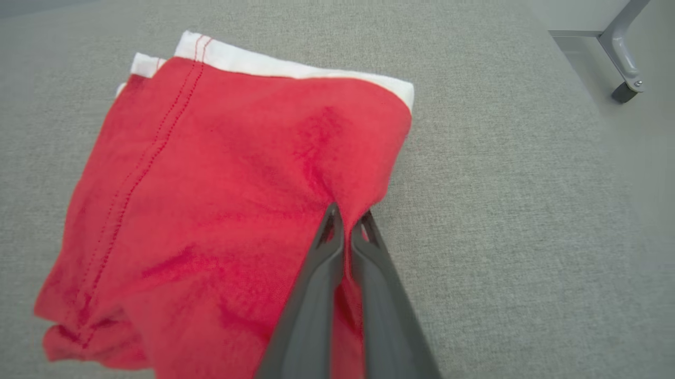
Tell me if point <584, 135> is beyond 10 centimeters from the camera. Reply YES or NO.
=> YES.
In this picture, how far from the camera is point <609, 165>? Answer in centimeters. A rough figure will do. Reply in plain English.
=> The distance from the camera to point <609, 165> is 18 centimeters.
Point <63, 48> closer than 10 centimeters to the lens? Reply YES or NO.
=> NO.
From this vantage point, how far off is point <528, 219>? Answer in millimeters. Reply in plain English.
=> From where the picture was taken, point <528, 219> is about 157 millimeters away.
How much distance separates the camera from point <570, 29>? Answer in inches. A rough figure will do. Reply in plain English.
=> From the viewpoint of this photo, point <570, 29> is 26 inches away.
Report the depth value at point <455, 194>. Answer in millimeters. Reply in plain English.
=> Point <455, 194> lies at roughly 162 millimeters from the camera.
